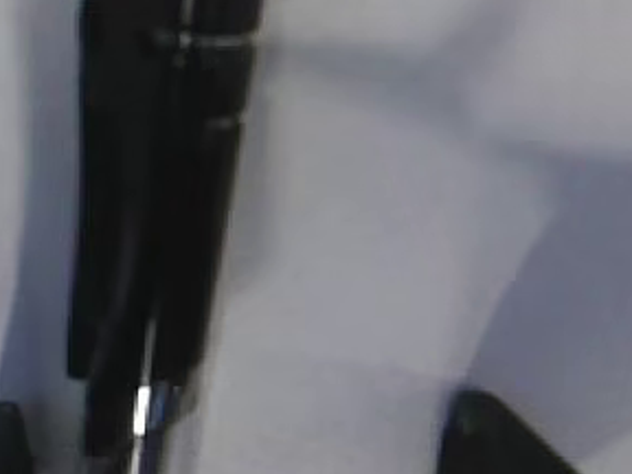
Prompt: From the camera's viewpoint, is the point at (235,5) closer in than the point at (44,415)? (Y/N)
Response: Y

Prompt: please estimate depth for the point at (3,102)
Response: 0.103 m

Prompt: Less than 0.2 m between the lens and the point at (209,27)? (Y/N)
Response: Y

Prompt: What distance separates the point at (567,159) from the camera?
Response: 0.106 m

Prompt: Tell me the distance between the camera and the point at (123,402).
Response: 0.108 m

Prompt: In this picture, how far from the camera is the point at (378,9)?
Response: 0.099 m

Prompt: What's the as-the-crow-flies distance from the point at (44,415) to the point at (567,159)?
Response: 0.063 m

